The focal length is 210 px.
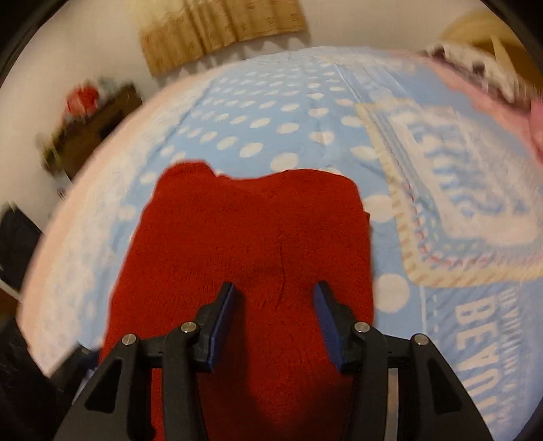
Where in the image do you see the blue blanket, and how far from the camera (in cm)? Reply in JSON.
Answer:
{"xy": [288, 135], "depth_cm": 24.3}

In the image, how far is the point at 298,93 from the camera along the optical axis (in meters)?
0.32

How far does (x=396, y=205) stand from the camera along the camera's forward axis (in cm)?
15.5

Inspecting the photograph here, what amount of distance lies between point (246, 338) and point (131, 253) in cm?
13.1

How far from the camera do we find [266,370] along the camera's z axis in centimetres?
9.4

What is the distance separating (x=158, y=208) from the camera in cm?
17.2

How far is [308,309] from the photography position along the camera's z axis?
110mm

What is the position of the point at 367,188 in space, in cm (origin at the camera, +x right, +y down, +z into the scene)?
(8.3, -4.0, 17.1)

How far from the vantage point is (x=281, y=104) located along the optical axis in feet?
1.01

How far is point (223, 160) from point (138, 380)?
0.25 metres

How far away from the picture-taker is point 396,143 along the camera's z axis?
0.642 feet

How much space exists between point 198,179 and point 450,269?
0.754ft

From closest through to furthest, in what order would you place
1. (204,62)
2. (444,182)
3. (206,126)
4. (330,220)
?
(330,220), (444,182), (206,126), (204,62)

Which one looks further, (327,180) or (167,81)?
(167,81)

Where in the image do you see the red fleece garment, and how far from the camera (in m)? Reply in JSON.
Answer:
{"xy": [251, 237], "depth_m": 0.137}

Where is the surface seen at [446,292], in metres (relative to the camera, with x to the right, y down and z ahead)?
(0.125, 0.043, 0.108)

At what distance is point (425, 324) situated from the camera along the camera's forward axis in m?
0.10

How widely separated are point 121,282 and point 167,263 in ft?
0.19

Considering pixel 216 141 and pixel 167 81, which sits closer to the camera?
pixel 216 141
